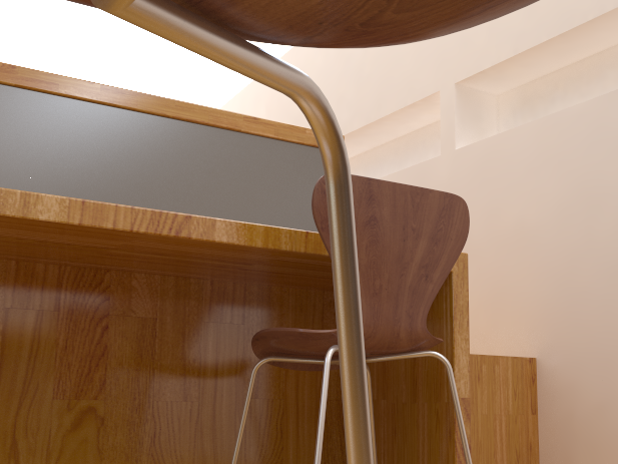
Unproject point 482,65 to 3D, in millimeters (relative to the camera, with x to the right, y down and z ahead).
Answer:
(631, -604, 3232)

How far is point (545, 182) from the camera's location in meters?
2.89

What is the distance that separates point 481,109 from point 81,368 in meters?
1.98

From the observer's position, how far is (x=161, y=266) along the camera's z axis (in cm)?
203

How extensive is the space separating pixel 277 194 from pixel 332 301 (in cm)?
32

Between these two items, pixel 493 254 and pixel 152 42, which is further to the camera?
pixel 152 42

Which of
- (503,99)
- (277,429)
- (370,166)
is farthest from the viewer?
(370,166)

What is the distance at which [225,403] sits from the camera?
219cm

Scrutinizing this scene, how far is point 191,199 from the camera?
2.29m

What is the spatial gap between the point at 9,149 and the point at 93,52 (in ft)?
17.6

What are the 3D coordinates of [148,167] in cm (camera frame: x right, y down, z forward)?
(-40, -16, 224)

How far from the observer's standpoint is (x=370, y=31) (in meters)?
0.33

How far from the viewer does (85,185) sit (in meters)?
2.15

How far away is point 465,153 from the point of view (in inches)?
128

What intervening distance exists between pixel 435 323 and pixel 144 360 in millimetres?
691

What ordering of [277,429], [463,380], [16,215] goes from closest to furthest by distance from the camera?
[16,215], [463,380], [277,429]

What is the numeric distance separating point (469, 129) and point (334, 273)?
3.04 m

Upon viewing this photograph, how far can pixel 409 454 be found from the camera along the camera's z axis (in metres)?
2.11

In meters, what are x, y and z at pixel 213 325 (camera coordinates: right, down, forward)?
(-0.24, 0.23, 2.21)

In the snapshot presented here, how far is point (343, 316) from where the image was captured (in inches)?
15.7

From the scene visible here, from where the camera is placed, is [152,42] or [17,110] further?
[152,42]

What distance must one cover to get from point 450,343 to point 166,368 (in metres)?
0.68

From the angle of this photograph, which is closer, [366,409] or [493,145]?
[366,409]
